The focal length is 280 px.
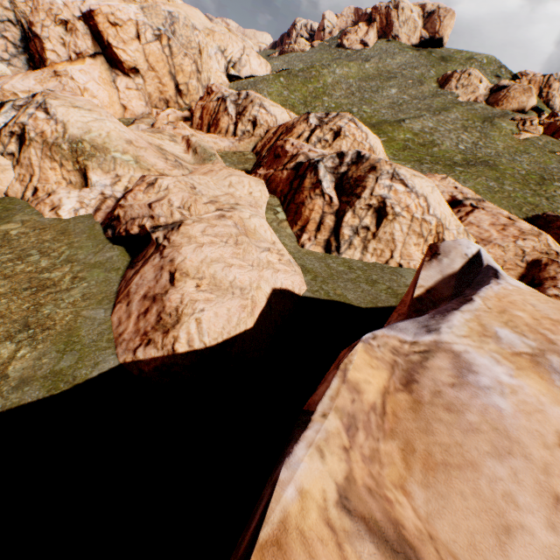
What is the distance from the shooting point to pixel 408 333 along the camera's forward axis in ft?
17.0

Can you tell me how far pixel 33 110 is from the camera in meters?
20.4

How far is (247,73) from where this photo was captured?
7144 cm

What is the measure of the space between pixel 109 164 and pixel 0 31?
49.0 m

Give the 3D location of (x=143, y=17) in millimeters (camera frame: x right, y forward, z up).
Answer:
(-22955, 46938, 43931)

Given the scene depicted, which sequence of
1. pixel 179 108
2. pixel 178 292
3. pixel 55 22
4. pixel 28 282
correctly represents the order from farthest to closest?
pixel 179 108
pixel 55 22
pixel 28 282
pixel 178 292

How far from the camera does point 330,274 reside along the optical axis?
17531 millimetres

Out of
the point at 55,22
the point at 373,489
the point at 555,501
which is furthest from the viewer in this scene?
the point at 55,22

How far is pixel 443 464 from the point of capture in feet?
11.1

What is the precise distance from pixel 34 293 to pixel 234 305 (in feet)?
31.9

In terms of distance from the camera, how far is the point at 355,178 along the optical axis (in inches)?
806

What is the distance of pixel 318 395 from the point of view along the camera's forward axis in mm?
3463

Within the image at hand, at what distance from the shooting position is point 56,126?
65.8 feet

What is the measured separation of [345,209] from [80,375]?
17.1 m

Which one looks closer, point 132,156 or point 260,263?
point 260,263

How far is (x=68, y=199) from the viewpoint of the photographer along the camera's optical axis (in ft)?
63.1

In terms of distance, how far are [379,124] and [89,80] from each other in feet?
163

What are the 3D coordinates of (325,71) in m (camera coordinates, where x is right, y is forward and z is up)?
(11.87, 72.38, 53.94)

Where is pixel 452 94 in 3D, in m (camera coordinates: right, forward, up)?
(43.09, 69.81, 46.14)

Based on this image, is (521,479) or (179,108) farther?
(179,108)

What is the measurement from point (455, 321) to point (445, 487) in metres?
3.15

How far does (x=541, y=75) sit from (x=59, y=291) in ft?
384

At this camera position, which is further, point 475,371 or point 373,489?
point 475,371
